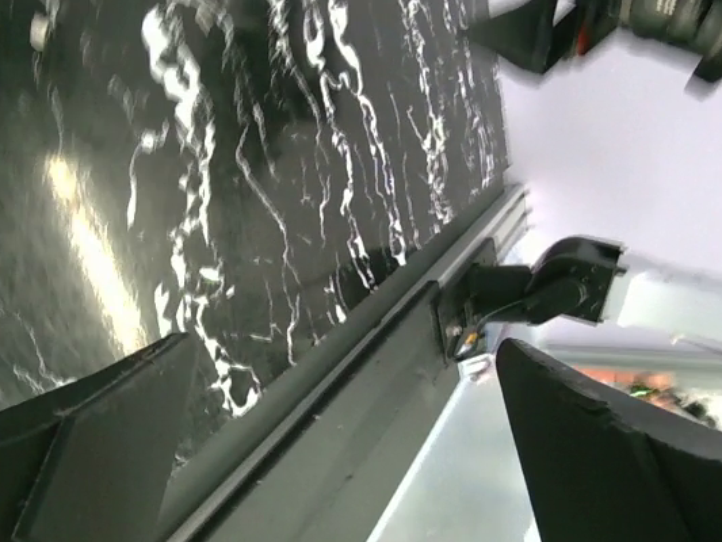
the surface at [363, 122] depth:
16 in
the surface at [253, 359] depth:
12 in
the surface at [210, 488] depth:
10 in
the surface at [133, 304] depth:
9 in
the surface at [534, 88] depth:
30 in
